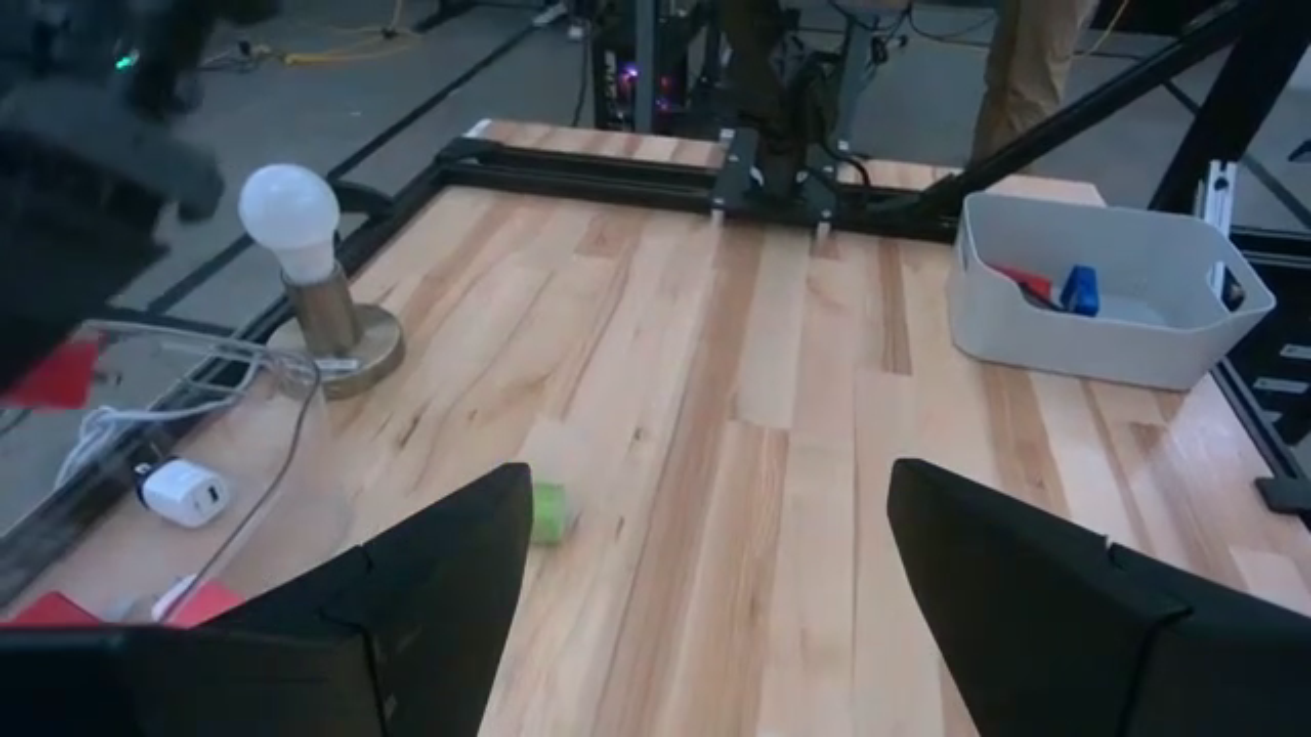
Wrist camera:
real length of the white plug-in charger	0.05 meters
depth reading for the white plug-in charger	0.38 meters
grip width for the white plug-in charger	0.03 meters
